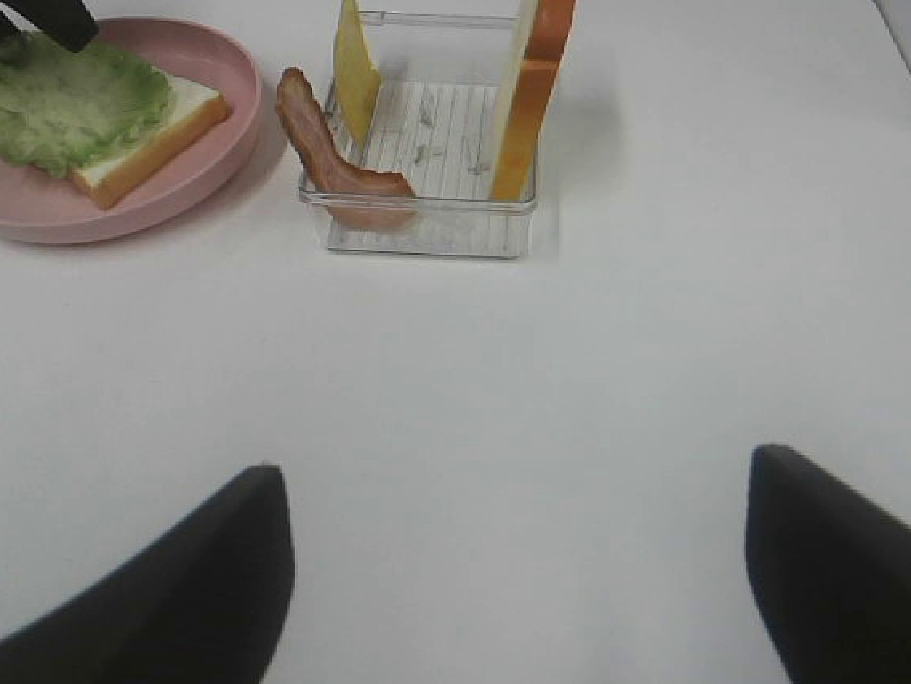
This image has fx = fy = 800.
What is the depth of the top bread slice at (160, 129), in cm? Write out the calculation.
Real span: about 10.5 cm
Opposite edges: (93, 197), (204, 86)
Span in pixels = sqrt((204 - 93)^2 + (197 - 86)^2) = 157 px
Distance = focal length * real span / span in pixels = 800 * 10.5 / 157 = 53.5 cm
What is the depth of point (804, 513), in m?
0.10
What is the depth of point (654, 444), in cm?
39.7
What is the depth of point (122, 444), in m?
0.39
